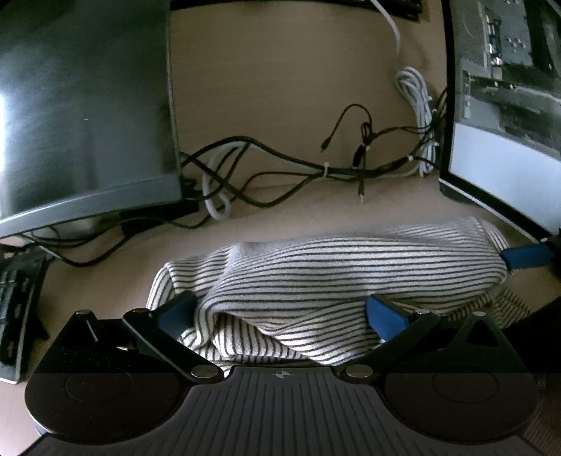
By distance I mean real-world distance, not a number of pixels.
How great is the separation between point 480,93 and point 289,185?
0.361 meters

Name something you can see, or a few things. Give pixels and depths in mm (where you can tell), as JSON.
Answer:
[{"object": "computer case", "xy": [505, 105]}, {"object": "curved monitor", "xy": [81, 123], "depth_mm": 125}]

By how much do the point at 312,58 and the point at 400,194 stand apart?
0.789 ft

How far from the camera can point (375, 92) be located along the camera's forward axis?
1.149 ft

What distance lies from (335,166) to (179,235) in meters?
0.243

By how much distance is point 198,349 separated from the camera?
12.1 centimetres

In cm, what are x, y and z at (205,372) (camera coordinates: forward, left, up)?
(6.2, 2.0, -3.8)

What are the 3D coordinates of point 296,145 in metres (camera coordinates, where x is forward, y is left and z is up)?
(0.365, -0.022, 0.125)

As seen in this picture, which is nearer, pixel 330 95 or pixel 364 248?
pixel 364 248

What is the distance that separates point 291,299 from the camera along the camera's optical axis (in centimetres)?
12.2

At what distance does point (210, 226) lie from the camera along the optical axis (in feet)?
1.015

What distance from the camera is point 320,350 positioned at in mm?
118

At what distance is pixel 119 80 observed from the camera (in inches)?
4.75

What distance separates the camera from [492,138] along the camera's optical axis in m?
0.249

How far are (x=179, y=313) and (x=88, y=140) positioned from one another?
12.8 cm

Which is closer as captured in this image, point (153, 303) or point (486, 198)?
point (153, 303)

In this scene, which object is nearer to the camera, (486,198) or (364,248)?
(364,248)

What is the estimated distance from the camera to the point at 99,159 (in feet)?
0.449
